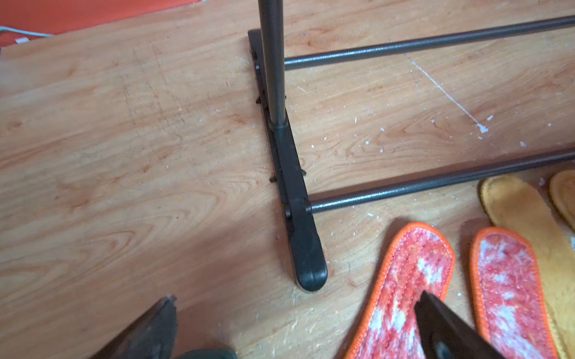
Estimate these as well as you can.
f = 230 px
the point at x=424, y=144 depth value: 0.269 m
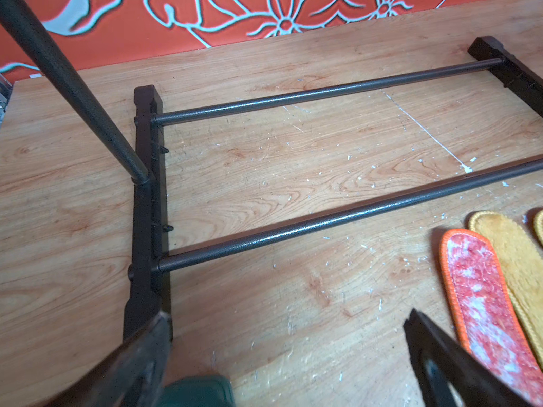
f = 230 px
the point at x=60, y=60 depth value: 0.146 m
